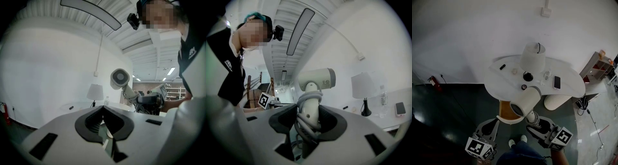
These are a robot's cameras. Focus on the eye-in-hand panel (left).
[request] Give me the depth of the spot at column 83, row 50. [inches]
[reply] Estimated at 33 in.
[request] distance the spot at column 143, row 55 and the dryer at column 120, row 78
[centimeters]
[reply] Somewhere around 265 cm.
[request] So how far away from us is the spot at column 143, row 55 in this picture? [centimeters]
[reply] 167 cm or so.
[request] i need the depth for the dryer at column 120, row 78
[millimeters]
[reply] Approximately 178 mm.
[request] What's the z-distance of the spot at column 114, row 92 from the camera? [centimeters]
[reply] 135 cm.
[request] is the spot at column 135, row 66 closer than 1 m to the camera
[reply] no
